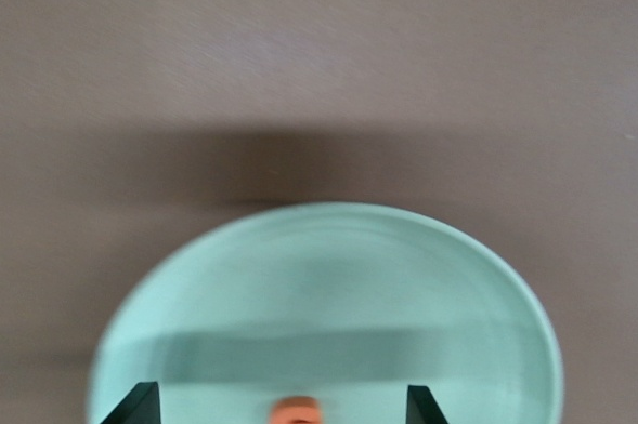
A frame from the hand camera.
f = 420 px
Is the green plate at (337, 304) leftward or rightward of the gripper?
right
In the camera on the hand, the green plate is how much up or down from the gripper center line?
up: 3.0 centimetres
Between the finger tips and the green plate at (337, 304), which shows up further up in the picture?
the green plate at (337, 304)
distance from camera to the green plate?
approximately 18.4 centimetres
